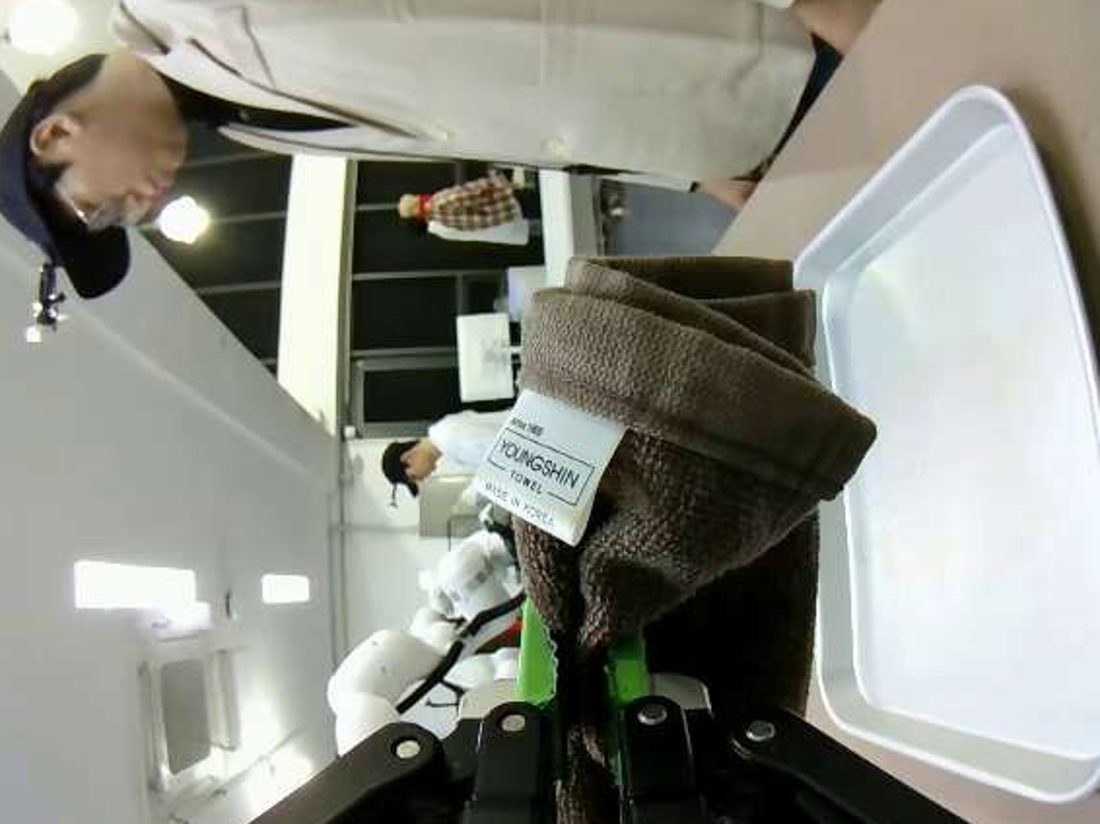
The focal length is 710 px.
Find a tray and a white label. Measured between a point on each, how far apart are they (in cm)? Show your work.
Tray: pixel (972, 655), depth: about 34.6 cm
White label: pixel (549, 455), depth: about 11.3 cm
Gap in the image plane: about 27.4 cm
Depth gap = 34.6 - 11.3 = 23.3 cm
Straight-line distance = sqrt(gap in the image plane^2 + depth gap^2) = sqrt(27.4^2 + 23.3^2) = 36.0 cm
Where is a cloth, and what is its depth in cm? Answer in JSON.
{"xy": [683, 348], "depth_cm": 10.2}
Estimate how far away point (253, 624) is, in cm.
378.9
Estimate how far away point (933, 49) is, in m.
0.342
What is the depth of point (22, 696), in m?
1.609
